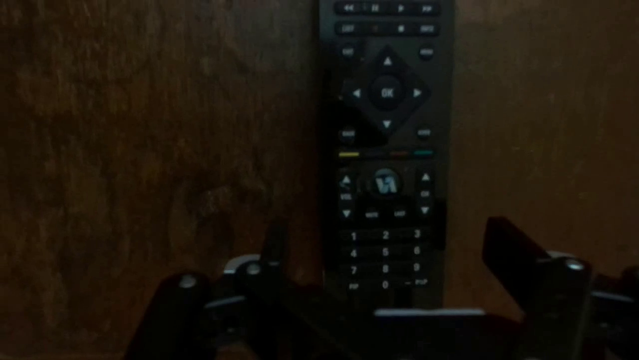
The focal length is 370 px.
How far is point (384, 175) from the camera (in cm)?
15.4
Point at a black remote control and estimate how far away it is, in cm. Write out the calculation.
Position in the image: (385, 38)
Endpoints: (320, 153), (448, 153)
Apparent size = 448 - 320 = 128 px
Real size ≈ 5.4 cm
Depth = focal length * real size / apparent size = 370 * 5.4 / 128 = 15.6 cm
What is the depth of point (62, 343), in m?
0.180
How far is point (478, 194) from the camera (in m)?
0.187
